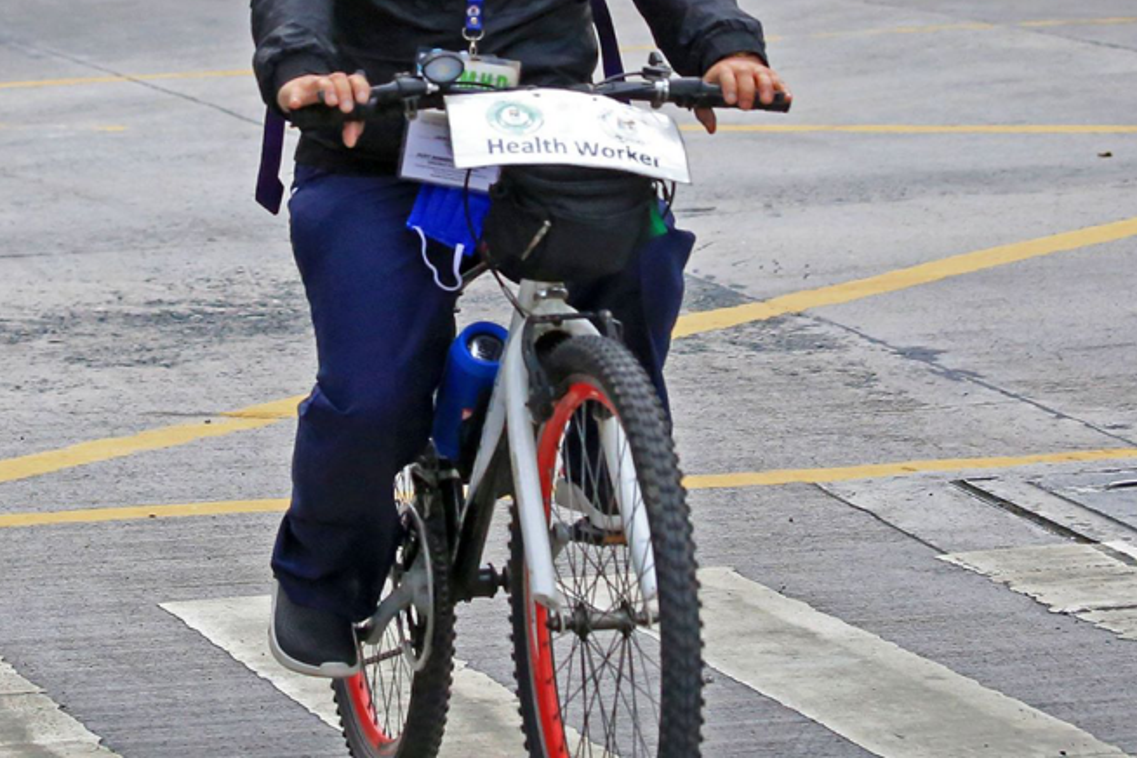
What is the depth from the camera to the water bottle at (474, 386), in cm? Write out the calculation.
Edges: (485, 321), (442, 461)
Real size across the line of sight ≈ 19.6 cm
Size in the image = √((485 - 442)² + (461 - 321)²) = 146 px
Focal length ≈ 6670 px
Depth = focal length · real size / size in the image = 6670 · 19.6 / 146 = 895.4 cm
